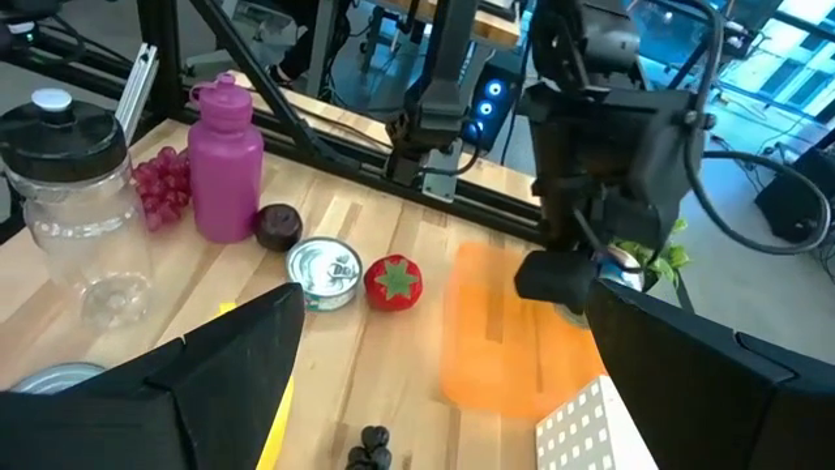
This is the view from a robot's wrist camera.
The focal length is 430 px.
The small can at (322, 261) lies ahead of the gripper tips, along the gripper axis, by 34 centimetres.
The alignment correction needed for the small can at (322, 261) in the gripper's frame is 12 centimetres left and 15 centimetres down.
